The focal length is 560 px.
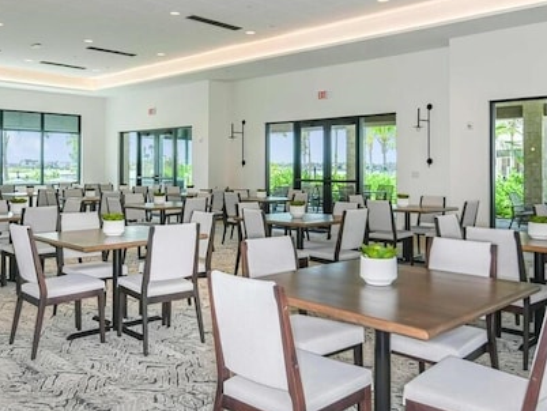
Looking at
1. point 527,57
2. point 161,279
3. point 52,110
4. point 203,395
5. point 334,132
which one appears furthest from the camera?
point 52,110

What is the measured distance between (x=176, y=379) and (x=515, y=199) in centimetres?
725

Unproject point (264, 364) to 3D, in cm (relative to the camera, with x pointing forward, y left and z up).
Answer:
(218, 3, -60)

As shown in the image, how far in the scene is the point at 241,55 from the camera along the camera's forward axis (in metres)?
11.3

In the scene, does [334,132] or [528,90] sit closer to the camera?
[528,90]

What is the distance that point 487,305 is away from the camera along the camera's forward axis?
2501 millimetres

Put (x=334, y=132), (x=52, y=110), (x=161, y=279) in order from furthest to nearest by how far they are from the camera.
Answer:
(x=52, y=110)
(x=334, y=132)
(x=161, y=279)

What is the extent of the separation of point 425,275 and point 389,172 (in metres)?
8.00

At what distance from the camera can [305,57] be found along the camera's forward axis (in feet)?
35.0

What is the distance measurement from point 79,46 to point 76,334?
8.17 meters

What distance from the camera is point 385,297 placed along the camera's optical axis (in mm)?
2648

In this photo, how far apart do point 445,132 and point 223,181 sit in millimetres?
5823

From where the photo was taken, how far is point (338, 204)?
7615 mm

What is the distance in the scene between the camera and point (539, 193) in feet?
29.4

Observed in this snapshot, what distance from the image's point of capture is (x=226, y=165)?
13.9m

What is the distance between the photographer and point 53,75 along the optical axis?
1472 centimetres

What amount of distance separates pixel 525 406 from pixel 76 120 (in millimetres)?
16345

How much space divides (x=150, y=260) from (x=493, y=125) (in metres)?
6.69

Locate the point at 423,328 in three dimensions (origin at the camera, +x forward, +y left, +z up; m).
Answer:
(2.13, -0.56, -0.46)

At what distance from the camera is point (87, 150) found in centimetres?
1682

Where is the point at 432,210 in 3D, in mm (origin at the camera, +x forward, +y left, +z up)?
(7830, -2210, -58)

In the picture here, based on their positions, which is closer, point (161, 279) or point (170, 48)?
point (161, 279)

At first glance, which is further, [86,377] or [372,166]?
[372,166]
